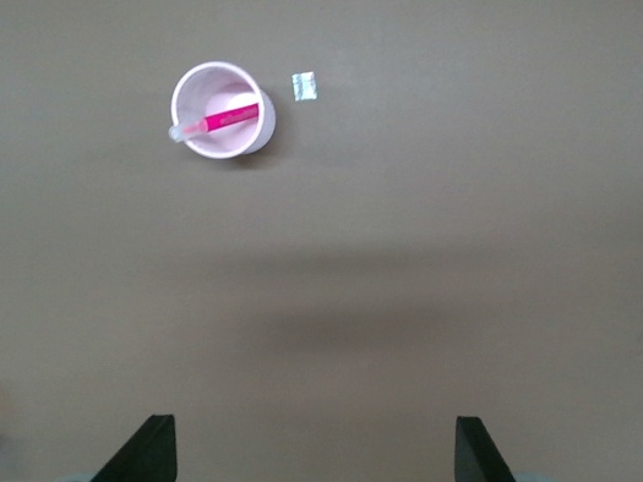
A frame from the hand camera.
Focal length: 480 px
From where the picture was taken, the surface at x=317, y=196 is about 0.568 meters away.
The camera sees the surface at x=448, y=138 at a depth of 0.547 meters.
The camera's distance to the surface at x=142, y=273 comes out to 0.597 meters.
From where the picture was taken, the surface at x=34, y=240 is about 0.596 meters away.
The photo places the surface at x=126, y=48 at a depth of 0.548 meters.
